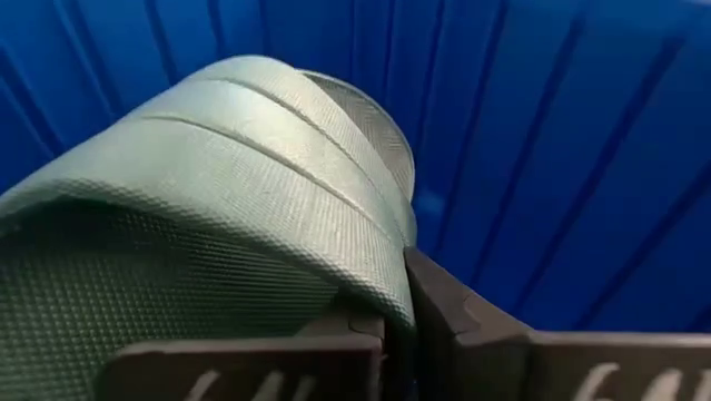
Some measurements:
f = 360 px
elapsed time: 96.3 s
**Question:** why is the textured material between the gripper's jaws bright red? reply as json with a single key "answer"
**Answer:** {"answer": "it isn't bright red, it's a pale greenish grey"}

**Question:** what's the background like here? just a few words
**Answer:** a blue ridged surface

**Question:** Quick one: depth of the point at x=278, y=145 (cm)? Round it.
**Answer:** 8 centimeters

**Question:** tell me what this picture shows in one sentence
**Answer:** a dark gripper with pale markings is holding a folded piece of pale green-grey textured material in front of a blue ridged surface.

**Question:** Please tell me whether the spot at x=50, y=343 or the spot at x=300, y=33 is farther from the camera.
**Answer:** the spot at x=300, y=33

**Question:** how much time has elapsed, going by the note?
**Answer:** the elapsed time is 96.3 s.

